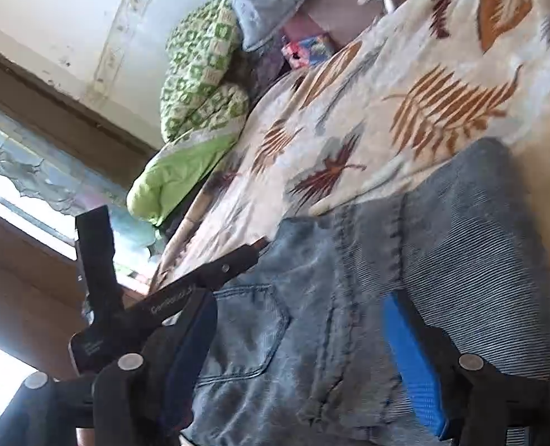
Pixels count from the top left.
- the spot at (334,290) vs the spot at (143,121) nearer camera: spot at (334,290)
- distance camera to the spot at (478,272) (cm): 15.7
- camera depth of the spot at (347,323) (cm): 25.1
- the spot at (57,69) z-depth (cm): 118.5
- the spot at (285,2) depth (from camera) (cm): 54.5
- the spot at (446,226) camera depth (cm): 18.7
